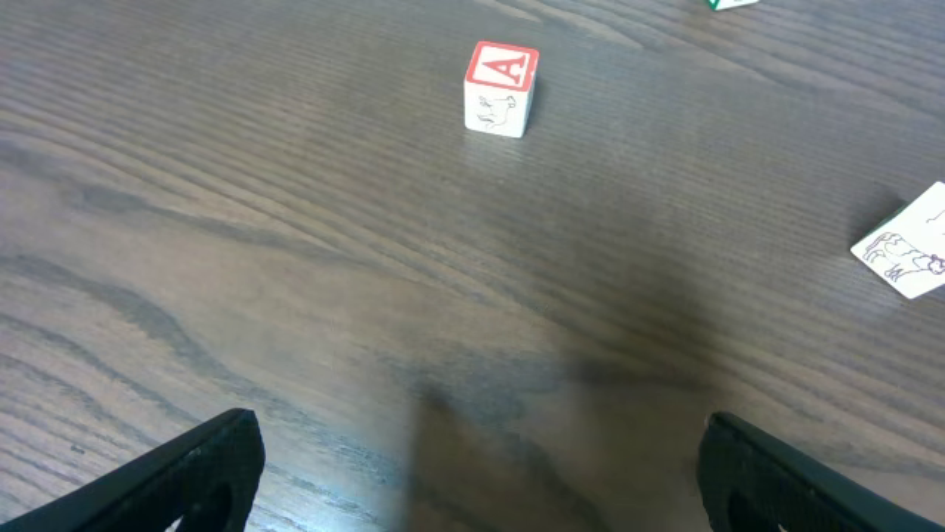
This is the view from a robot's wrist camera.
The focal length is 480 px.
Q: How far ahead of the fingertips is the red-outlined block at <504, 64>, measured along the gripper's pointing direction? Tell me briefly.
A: It's 17.2 cm.
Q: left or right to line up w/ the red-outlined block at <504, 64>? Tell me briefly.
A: From what I can see, right.
